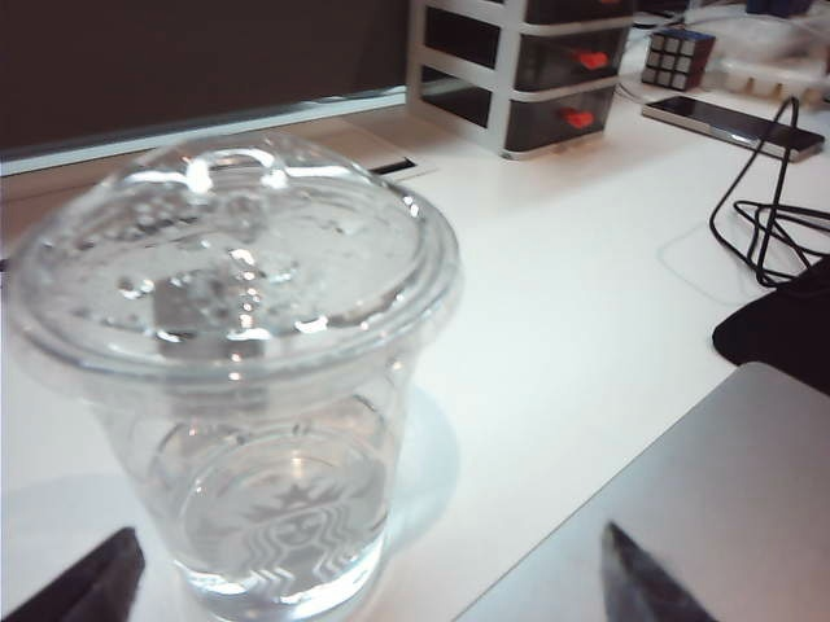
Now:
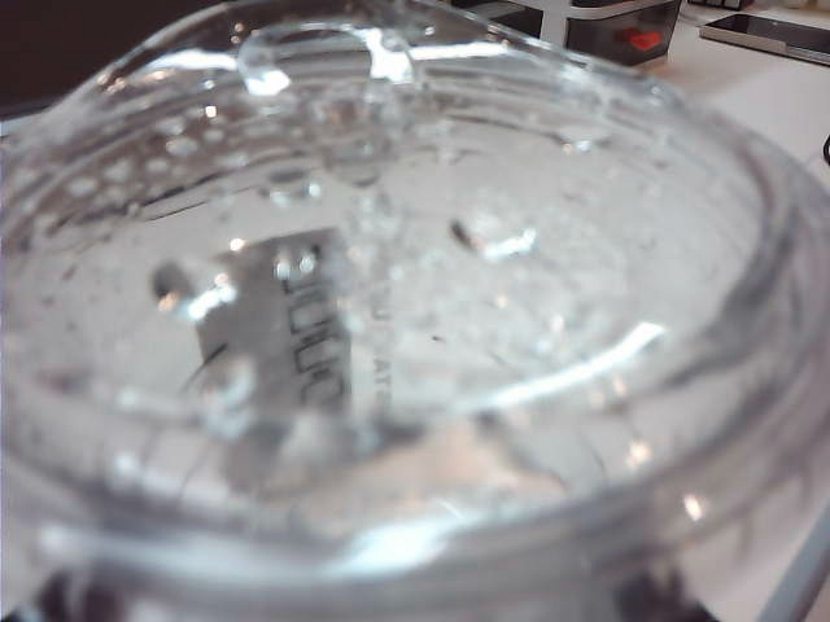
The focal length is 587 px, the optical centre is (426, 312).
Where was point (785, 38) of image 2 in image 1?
[711, 120]
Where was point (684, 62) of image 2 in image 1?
[620, 136]
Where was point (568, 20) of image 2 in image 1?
[511, 101]
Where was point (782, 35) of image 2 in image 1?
[710, 117]
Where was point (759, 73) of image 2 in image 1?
[681, 150]
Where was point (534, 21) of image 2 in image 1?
[483, 100]
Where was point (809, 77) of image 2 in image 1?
[724, 155]
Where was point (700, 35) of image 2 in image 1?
[641, 113]
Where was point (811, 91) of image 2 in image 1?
[721, 168]
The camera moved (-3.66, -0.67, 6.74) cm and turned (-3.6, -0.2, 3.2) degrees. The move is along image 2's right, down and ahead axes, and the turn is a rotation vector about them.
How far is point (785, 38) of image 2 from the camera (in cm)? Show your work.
In image 1: (711, 120)
Lens distortion: small
Corrected for the turn = (711, 120) rotated by (3.6, 0.2, -3.2) degrees = (708, 62)
Parallax in x = 708 - 785 = -77 px
Pixels from centre = 708 - 426 = 282 px
Depth = (focal length * move right - pixels from centre * move ahead) / parallax = (587 * (-3.66) - 282 * 6.74) / (-77) = (-2148.42 - 1900.68) / (-77) = -4049.1 / (-77) = 52.6 cm
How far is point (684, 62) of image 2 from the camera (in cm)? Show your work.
In image 1: (620, 136)
Lens distortion: small
Corrected for the turn = (620, 136) rotated by (3.6, 0.2, -3.2) degrees = (615, 84)
Parallax in x = 615 - 684 = -69 px
Pixels from centre = 615 - 426 = 189 px
Depth = (focal length * move right - pixels from centre * move ahead) / parallax = (587 * (-3.66) - 189 * 6.74) / (-69) = (-2148.42 - 1273.86) / (-69) = -3422.28 / (-69) = 49.6 cm
